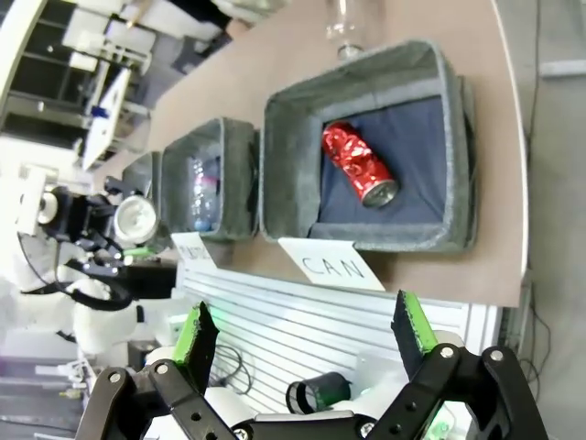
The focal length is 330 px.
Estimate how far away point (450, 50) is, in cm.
37.9
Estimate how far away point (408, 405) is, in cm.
7.7
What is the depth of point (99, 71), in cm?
458.9
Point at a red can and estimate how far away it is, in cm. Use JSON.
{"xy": [371, 179], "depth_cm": 40.0}
